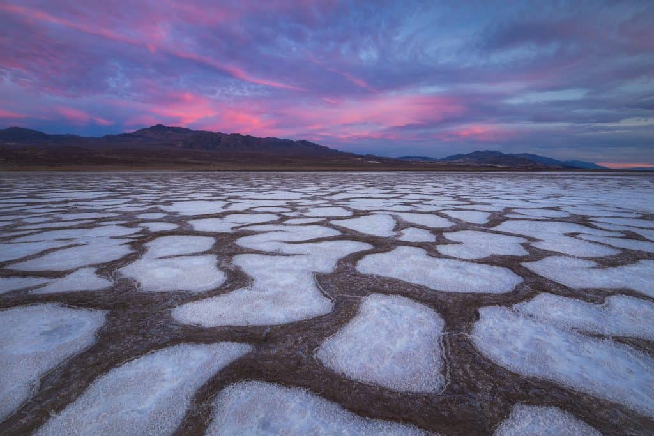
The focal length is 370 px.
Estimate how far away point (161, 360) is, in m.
2.03
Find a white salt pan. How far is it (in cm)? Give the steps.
Location: (439, 271)
Opposite edges: (359, 261), (520, 281)
Apparent size = sqrt((520 - 359)**2 + (281 - 261)**2) = 162 px
Actual size ~ 140.0 cm
Distance from the camera = focal length * actual size / apparent size = 370 * 140.0 / 162 = 319.8 cm
